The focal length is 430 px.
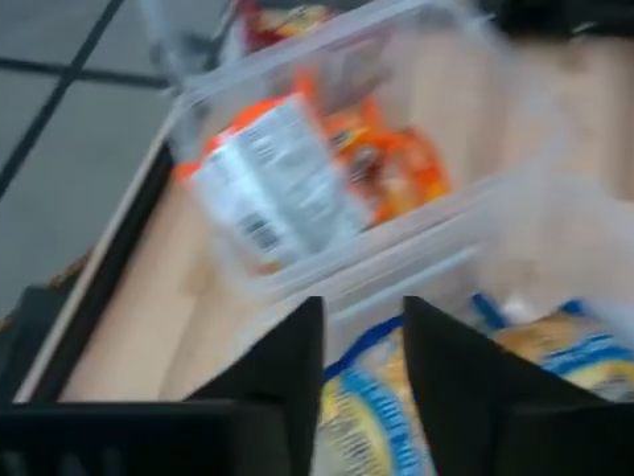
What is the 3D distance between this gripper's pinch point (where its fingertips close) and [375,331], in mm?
192

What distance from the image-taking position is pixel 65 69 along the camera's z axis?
2030 mm

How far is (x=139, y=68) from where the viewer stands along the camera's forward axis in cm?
195.0

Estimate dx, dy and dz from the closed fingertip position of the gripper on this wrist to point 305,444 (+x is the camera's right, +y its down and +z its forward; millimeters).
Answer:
(-14, 16, -35)

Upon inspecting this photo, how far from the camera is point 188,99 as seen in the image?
0.36 m

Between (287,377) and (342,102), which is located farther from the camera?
(342,102)

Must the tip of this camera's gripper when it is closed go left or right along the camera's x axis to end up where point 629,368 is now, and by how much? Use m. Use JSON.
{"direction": "right", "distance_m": 0.170}

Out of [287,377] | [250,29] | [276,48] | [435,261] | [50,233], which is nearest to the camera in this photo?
[287,377]

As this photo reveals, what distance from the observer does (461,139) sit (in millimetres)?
473

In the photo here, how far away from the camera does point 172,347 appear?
42.9 centimetres

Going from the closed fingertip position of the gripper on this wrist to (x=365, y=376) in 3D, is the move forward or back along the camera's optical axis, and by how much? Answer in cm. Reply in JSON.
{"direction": "forward", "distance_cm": 17.8}

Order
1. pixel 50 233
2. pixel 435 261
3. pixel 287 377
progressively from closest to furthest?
pixel 287 377 → pixel 435 261 → pixel 50 233

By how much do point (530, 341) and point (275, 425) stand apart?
0.858ft

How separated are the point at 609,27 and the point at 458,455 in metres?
0.57

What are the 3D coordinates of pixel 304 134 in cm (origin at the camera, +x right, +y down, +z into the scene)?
(-0.8, -6.7, 27.6)

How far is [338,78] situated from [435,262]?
208mm

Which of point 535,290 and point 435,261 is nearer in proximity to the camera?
point 435,261

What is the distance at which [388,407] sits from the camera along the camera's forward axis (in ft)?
0.90

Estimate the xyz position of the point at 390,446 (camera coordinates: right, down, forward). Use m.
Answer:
(0.046, 0.130, 0.265)

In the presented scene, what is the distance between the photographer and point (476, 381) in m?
0.06

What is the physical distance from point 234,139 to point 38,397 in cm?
33.1

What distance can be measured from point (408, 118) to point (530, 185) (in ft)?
0.81

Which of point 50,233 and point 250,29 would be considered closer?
point 250,29

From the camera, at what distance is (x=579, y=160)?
17.44 inches

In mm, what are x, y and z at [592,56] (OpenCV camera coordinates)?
(324, -214, 494)

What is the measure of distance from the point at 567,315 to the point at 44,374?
1.535 ft

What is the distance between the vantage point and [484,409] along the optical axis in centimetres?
6.1
